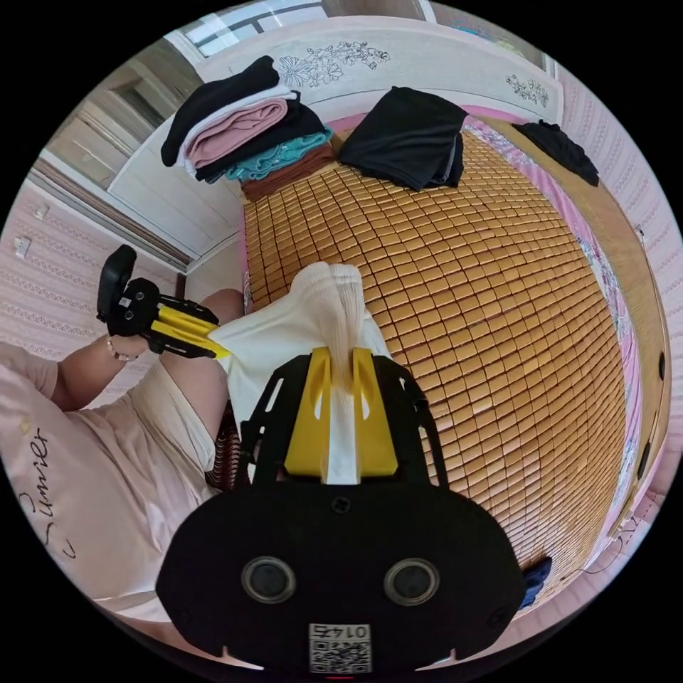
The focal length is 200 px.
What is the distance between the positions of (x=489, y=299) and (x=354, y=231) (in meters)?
0.321

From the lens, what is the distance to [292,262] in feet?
1.379

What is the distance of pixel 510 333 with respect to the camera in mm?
307

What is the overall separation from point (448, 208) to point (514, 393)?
43.8 centimetres

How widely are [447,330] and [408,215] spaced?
0.278m

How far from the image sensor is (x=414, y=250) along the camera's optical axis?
0.367 meters

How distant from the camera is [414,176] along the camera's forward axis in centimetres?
35.2

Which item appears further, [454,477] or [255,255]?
[255,255]

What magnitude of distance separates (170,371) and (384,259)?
1.744ft

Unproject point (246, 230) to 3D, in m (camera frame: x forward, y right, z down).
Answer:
(0.478, -0.271, -0.342)

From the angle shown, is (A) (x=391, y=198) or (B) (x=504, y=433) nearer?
(B) (x=504, y=433)

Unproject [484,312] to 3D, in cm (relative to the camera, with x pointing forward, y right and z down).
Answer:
(32.4, 28.5, -6.9)

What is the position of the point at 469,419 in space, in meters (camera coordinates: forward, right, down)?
(0.307, 0.239, 0.131)

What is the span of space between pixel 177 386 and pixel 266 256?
0.373 meters

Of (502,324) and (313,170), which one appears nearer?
(502,324)

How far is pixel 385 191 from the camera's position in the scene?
40.4cm

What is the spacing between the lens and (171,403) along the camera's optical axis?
335 millimetres

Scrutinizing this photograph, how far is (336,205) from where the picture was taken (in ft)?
1.374

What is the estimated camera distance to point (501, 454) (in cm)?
27.9

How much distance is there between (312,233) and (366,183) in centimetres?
21.3

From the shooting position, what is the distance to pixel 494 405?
29.9 cm
